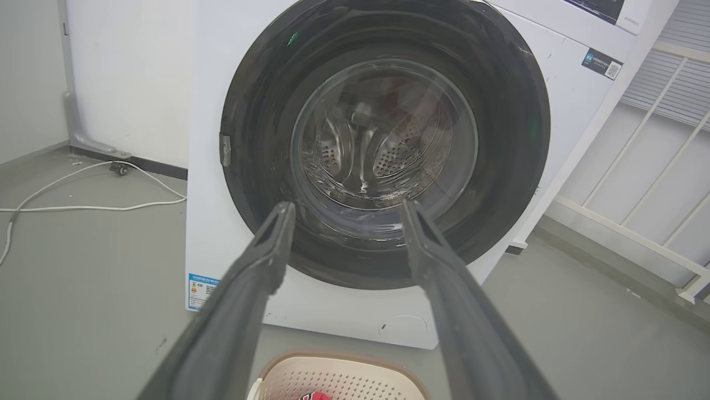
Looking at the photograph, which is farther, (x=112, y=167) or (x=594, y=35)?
(x=112, y=167)

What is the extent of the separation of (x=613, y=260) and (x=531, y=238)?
0.564m

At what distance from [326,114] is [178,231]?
0.693 m

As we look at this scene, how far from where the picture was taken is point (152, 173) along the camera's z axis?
3.518 ft

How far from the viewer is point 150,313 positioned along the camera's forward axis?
23.80 inches

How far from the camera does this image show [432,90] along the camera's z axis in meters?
0.421

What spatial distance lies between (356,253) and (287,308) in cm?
23.7

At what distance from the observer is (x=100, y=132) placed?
3.250 ft

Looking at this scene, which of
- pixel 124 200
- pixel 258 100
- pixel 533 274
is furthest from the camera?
pixel 533 274

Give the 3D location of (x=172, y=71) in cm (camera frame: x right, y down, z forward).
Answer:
(-61.1, -40.1, 90.2)

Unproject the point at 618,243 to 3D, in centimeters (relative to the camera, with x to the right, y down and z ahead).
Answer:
(166.9, 32.9, 164.9)

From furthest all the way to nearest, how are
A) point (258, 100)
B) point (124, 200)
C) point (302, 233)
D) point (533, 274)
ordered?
point (533, 274), point (124, 200), point (302, 233), point (258, 100)

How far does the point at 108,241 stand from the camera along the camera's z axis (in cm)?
74.3

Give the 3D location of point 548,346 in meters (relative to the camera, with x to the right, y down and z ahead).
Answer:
(0.637, 0.509, 0.863)

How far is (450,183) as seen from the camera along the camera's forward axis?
0.502 m

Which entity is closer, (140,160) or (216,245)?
(216,245)

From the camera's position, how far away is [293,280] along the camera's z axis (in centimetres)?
56.4

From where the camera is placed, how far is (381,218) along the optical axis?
544 mm

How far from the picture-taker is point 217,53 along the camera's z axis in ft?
1.211

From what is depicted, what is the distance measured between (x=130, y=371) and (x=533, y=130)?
82.1cm

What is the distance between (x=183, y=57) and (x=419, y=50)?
864 millimetres

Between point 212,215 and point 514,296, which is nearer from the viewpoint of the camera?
point 212,215

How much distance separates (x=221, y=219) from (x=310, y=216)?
0.160 meters
